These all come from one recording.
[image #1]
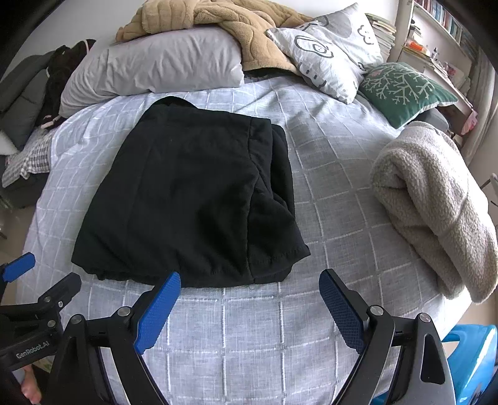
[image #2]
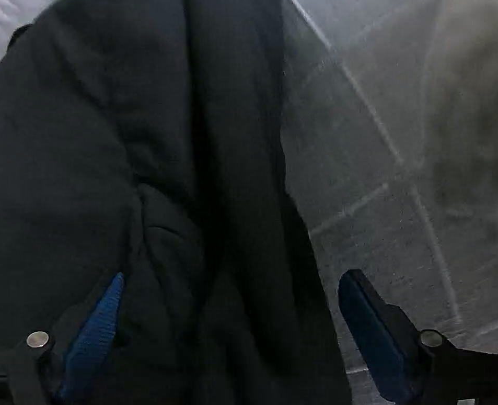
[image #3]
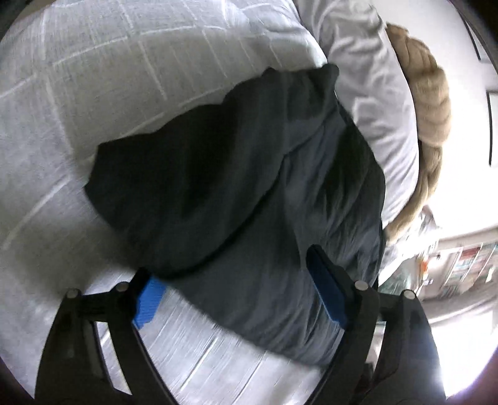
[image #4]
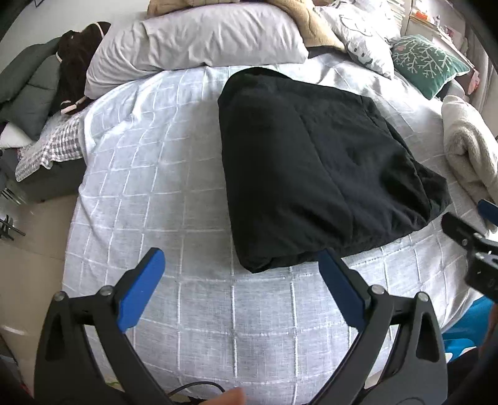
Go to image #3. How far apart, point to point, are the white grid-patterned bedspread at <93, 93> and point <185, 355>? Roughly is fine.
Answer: 182 mm.
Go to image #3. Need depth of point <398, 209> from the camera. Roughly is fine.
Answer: 403 mm.
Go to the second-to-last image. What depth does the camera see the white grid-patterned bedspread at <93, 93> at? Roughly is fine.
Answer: 73 mm.
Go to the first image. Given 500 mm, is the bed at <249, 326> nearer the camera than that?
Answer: Yep.
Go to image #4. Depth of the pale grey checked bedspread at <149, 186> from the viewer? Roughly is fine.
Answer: 317 mm.
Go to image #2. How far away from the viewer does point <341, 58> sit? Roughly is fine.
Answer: 147 mm.
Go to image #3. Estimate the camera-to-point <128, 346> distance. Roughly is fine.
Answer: 39 mm.
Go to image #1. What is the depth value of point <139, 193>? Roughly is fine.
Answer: 208 mm.
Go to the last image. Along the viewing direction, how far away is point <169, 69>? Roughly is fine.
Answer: 484 mm.
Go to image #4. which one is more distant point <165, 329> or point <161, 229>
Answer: Point <161, 229>.
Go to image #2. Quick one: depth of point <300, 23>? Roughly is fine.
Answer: 165 mm.
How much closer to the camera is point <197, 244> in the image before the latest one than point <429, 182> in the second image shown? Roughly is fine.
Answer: 22 mm.
